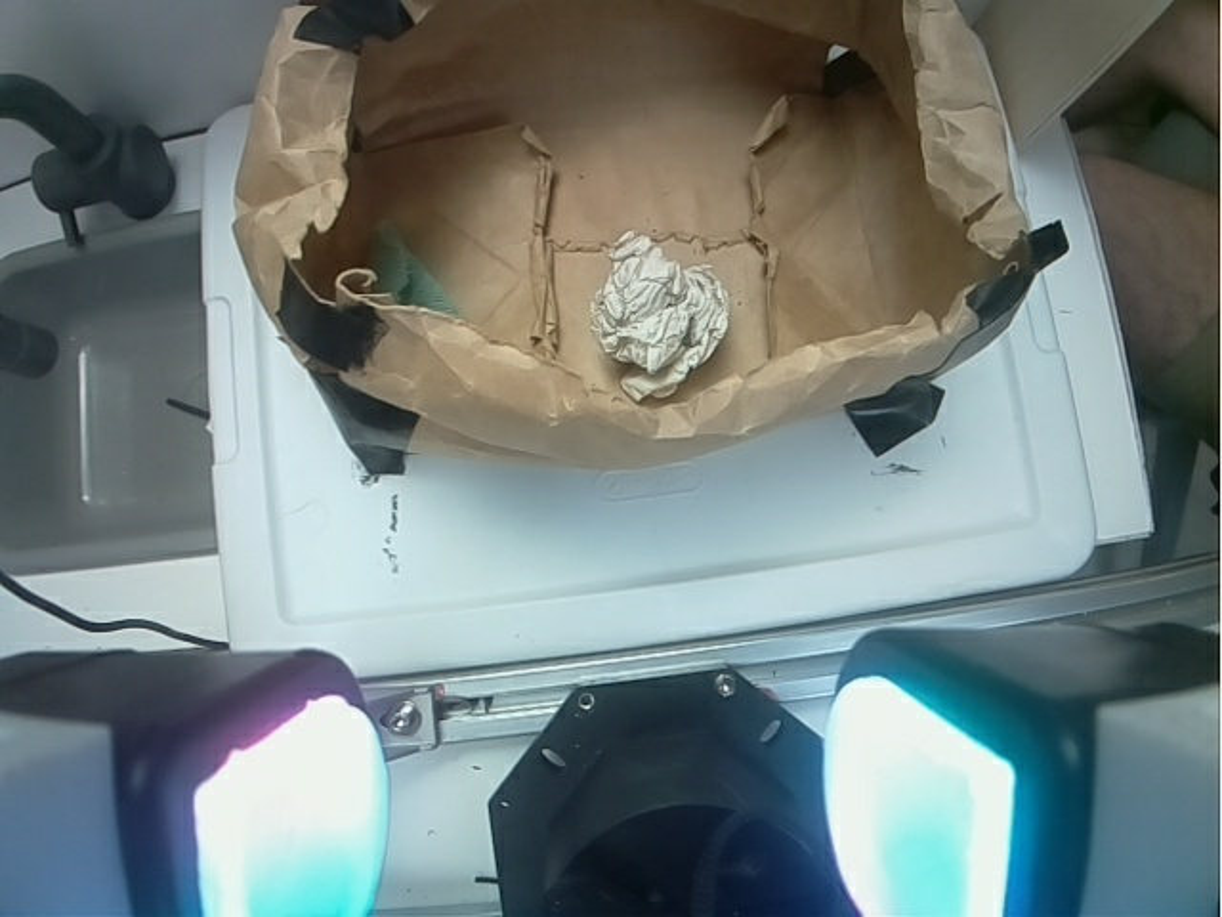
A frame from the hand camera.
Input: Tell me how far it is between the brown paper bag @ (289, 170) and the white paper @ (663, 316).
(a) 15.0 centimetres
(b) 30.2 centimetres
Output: a
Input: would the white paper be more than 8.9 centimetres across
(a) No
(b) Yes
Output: a
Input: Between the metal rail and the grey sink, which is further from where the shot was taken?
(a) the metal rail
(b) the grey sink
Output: b
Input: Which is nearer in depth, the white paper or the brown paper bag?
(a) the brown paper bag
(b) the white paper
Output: a
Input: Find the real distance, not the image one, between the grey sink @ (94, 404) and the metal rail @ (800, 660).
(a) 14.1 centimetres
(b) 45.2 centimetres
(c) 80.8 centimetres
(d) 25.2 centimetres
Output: b
